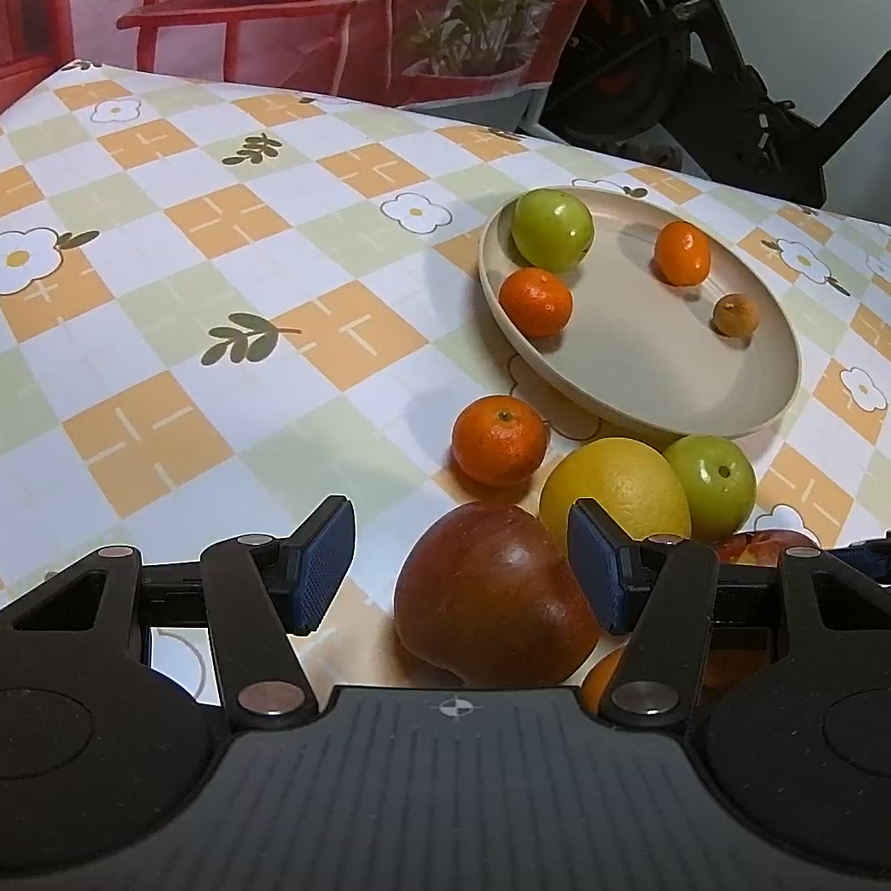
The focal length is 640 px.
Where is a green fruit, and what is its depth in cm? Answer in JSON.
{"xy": [552, 226], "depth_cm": 33.9}
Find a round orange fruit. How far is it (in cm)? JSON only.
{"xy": [501, 440], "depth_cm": 24.6}
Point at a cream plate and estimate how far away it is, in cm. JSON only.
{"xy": [641, 356], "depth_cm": 33.6}
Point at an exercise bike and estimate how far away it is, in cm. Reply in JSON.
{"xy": [628, 76], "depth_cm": 129.7}
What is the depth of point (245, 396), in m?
0.266
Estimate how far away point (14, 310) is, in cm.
26.1
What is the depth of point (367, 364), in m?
0.293
